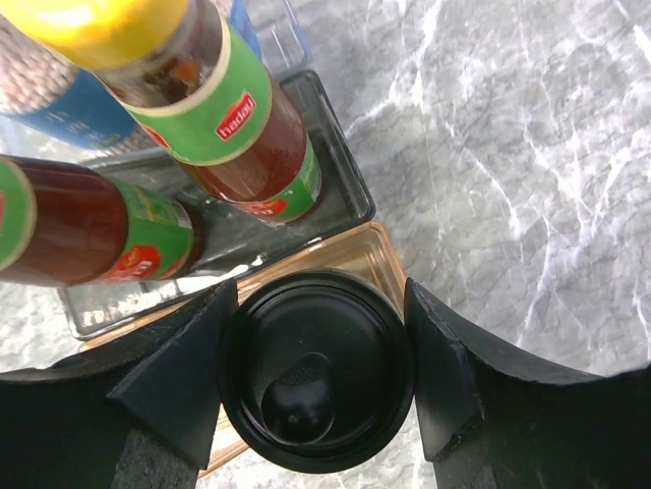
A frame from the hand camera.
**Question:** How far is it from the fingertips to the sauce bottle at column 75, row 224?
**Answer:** 9.4cm

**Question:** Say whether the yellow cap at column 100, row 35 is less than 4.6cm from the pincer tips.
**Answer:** No

